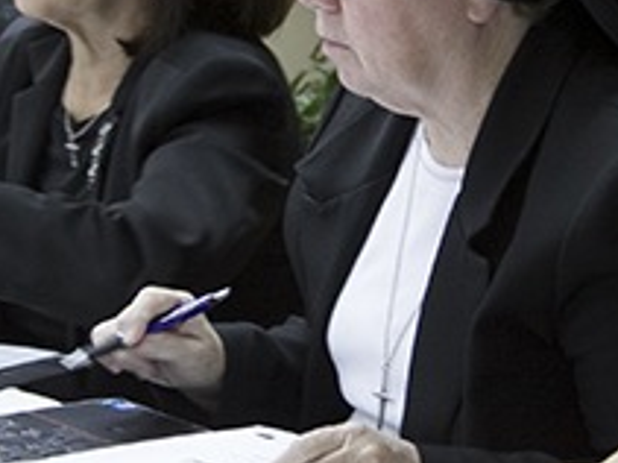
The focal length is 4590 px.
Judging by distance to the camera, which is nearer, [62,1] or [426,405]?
[426,405]

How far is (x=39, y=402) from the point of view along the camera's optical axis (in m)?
4.77

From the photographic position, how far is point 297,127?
19.1 ft

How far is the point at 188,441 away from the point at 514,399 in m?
0.33

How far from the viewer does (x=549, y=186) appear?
434cm

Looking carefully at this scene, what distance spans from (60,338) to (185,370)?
1.18 metres

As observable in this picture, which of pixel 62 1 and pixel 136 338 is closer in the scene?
pixel 136 338

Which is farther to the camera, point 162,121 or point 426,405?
point 162,121

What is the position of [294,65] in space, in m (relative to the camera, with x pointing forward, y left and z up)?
(11.54, 0.04, 0.42)

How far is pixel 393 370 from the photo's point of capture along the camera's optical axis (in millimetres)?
4639

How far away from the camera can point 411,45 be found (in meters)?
4.52

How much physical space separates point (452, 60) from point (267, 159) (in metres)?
1.18

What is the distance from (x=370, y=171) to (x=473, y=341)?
0.57 m

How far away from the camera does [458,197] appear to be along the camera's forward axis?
4495mm

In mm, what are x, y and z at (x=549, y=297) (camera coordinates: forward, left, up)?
(4270, -223, -61)

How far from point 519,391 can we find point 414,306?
29 centimetres

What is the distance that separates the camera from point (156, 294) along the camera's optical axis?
14.9ft

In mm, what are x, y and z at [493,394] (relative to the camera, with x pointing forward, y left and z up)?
(4350, -175, -154)

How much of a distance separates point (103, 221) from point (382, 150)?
70 cm

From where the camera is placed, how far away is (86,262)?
17.9 ft

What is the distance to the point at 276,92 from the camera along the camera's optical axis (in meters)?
5.71
